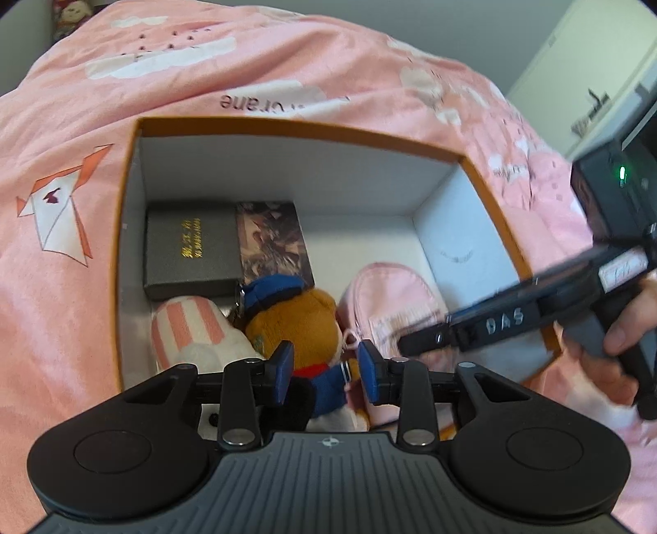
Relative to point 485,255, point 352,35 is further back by 13.0 cm.
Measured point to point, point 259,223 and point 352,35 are 40.2 cm apart.
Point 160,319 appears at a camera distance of 16.4 cm.
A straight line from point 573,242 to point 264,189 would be 44.3 cm long.
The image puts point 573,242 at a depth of 35.9 cm.
